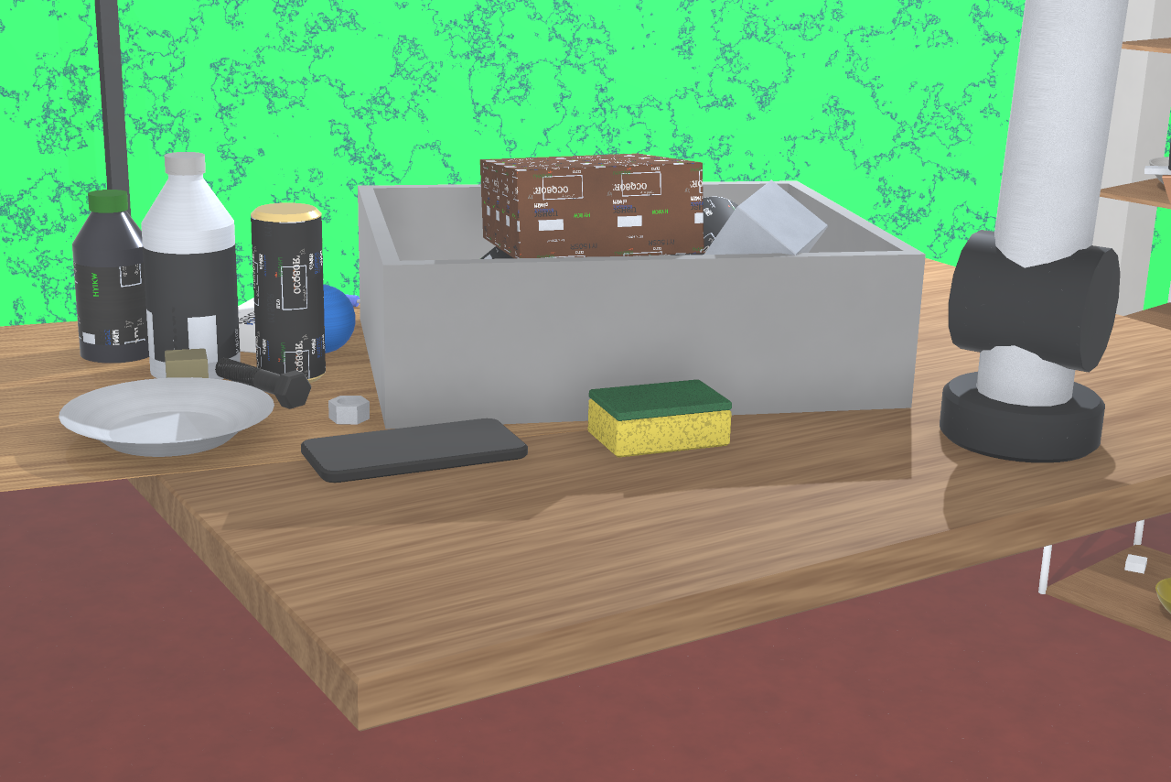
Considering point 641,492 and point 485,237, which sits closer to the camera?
point 641,492

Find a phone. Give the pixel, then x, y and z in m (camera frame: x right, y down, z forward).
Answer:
(412, 450), at (-0.117, 0.040, 1.072)

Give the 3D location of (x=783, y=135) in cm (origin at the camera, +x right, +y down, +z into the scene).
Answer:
(43.3, -55.9, 347.1)

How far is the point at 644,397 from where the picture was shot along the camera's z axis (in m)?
1.116

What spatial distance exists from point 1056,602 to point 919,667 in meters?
0.366

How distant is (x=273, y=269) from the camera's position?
1195mm

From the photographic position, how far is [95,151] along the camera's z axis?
3.563 m

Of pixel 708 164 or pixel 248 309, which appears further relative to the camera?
pixel 708 164

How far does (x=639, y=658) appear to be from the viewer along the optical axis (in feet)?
7.816

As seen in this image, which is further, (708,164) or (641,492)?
(708,164)

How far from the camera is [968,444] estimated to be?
3.675 ft

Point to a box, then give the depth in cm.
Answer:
[593,205], 116.0 cm

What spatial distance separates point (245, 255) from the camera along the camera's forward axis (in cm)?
361.8

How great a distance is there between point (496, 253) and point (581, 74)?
2.207 m

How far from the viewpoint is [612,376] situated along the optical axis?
1.158 meters

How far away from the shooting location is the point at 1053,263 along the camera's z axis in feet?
3.551

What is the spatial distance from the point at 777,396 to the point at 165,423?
0.446 meters

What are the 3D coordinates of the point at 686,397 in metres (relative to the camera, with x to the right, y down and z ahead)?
(0.071, 0.005, 1.118)

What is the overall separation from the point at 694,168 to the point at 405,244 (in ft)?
1.074
